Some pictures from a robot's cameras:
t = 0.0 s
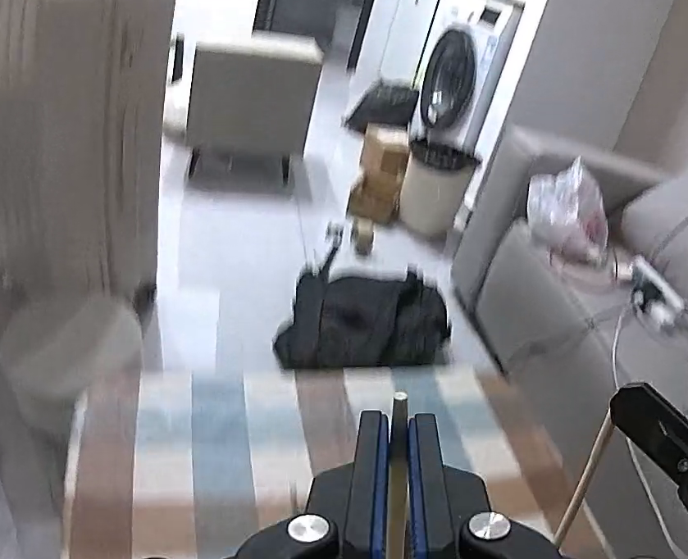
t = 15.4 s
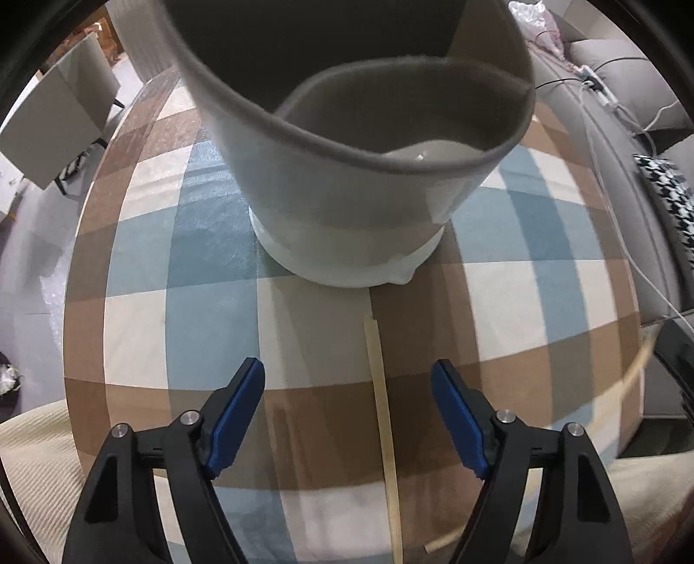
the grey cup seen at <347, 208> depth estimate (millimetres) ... 64
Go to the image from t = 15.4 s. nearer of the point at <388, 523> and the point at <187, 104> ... point at <388, 523>
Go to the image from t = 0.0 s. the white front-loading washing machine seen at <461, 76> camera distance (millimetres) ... 1868
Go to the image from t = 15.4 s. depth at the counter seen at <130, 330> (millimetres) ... 134
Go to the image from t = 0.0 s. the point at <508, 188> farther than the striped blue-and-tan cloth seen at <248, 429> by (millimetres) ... 635
